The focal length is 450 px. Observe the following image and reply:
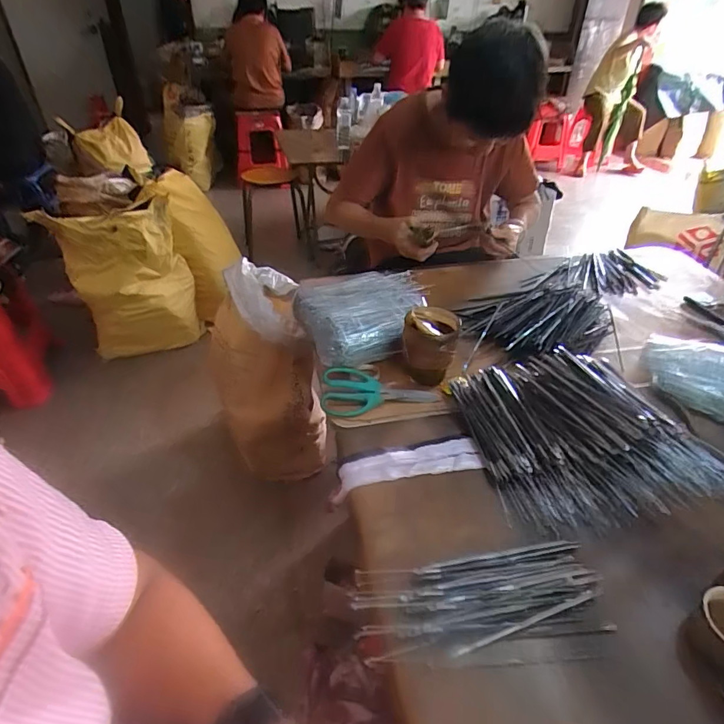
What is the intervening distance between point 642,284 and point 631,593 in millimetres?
833

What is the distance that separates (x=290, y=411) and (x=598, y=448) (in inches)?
31.11

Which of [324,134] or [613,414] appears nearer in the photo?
[613,414]

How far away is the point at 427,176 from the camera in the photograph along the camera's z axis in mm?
1159

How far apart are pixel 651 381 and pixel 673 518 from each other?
0.276 meters

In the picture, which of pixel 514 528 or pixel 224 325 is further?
pixel 224 325

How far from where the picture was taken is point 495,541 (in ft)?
1.709

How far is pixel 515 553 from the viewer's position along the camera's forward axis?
1.653ft

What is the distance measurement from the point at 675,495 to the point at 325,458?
3.466 feet

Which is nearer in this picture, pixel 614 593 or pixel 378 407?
pixel 614 593

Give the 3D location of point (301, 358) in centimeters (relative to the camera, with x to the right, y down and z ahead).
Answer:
(-14.7, -0.9, 110.0)

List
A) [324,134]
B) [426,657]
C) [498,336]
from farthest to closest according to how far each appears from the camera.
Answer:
[324,134], [498,336], [426,657]

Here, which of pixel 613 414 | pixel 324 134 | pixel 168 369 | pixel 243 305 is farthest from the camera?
pixel 324 134

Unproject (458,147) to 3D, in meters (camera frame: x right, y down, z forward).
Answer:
(0.220, -0.488, 1.027)

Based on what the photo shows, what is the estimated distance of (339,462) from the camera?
2.027 feet

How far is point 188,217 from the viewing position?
1733mm

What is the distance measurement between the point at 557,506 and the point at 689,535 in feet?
0.506

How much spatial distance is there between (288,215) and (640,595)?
8.279ft

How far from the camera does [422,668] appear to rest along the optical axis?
0.419 meters

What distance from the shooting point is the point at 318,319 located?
776 millimetres

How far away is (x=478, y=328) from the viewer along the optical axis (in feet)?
2.861

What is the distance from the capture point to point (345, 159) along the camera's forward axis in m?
2.141

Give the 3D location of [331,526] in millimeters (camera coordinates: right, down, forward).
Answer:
(-80, 433, 1190)
